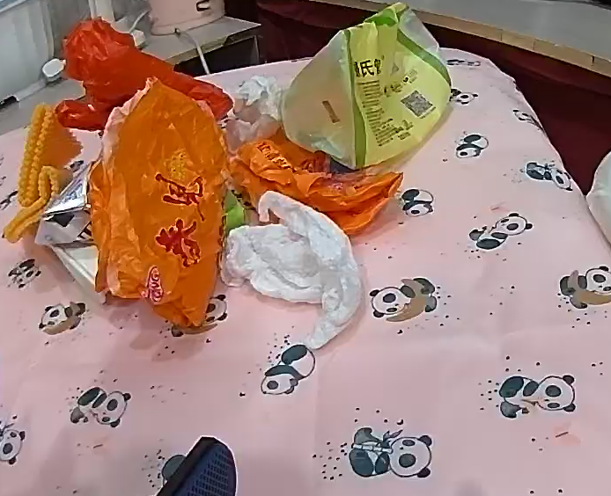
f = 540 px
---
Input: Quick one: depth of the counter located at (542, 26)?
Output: 54.4 centimetres.
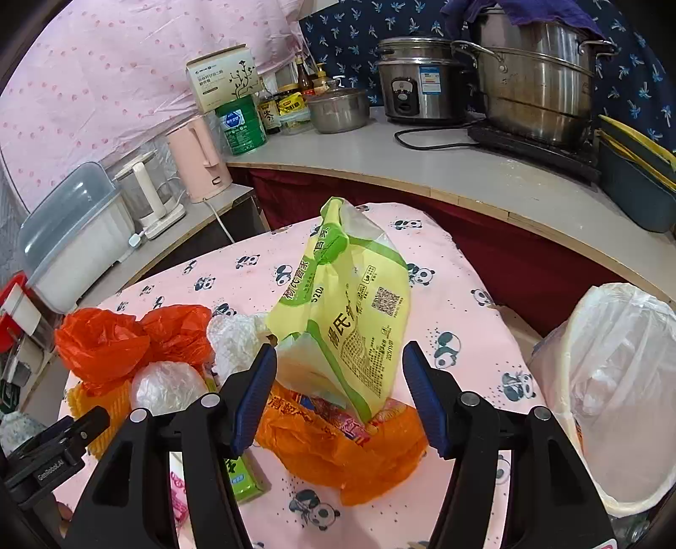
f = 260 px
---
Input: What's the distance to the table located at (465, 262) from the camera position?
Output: 26.7 centimetres.
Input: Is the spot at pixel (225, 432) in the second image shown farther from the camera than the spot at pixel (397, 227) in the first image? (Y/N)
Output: N.
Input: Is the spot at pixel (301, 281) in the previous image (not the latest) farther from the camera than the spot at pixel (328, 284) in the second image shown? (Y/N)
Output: Y.
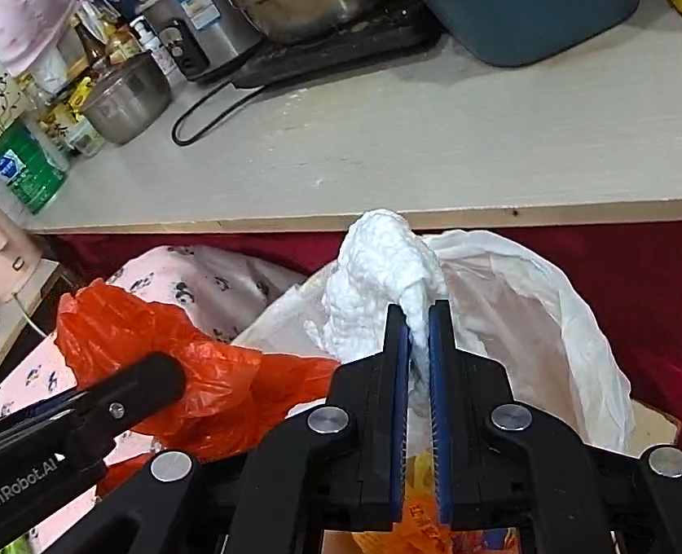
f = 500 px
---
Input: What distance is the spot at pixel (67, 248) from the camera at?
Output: 101.0 centimetres.
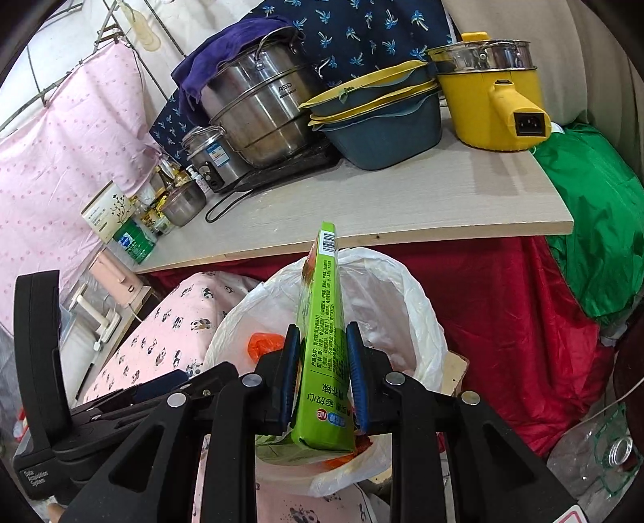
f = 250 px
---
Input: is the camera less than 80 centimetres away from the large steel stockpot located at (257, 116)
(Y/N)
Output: Y.
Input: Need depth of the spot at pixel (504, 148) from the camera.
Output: 25.4 centimetres.
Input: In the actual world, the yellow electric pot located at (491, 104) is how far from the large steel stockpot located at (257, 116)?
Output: 42.5 centimetres.
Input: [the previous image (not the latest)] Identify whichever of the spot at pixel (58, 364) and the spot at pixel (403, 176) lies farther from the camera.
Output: The spot at pixel (58, 364).
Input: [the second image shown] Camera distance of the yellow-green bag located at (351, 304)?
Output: 17.3 centimetres.
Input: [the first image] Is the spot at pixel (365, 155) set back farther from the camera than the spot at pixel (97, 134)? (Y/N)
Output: N.
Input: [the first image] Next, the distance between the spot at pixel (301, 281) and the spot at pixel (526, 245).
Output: 12.9 centimetres.
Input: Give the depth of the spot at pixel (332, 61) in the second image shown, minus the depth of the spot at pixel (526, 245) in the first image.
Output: 53.8 centimetres.
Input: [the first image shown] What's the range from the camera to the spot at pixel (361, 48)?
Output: 36.3 centimetres.
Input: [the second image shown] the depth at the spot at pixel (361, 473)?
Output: 12.8 centimetres.
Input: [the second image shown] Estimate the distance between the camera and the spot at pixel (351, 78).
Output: 86.7 centimetres.
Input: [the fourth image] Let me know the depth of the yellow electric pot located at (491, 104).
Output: 21.7 centimetres.
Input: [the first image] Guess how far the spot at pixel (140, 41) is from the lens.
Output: 89.0 centimetres.
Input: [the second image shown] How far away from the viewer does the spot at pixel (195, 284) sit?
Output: 34.2 centimetres.
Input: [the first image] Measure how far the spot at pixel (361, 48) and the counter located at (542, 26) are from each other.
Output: 31.0 centimetres.
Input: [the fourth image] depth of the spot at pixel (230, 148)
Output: 69.6 centimetres.
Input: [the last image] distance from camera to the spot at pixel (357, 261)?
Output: 26.0 centimetres.
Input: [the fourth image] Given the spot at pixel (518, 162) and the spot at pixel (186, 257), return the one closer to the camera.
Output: The spot at pixel (518, 162).
